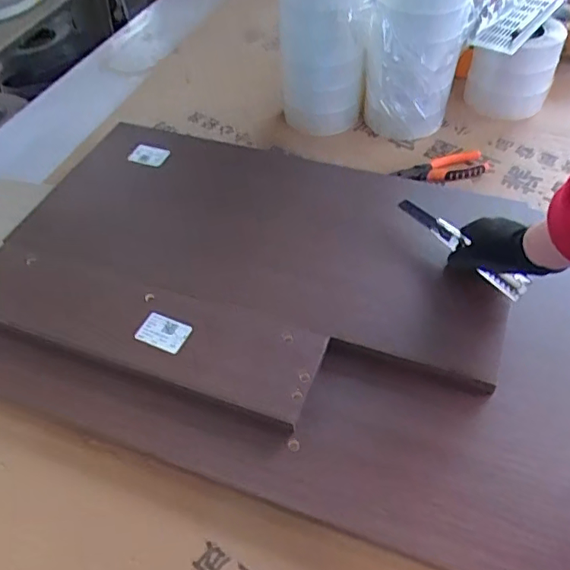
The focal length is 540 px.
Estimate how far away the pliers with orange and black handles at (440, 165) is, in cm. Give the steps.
Edges: (396, 176), (486, 161)
Actual size ≈ 14.8 cm
Size in pixels = √((486 − 396)² + (176 − 161)²) = 91 px
Depth = focal length × actual size / size in pixels = 540 × 14.8 / 91 = 87.8 cm
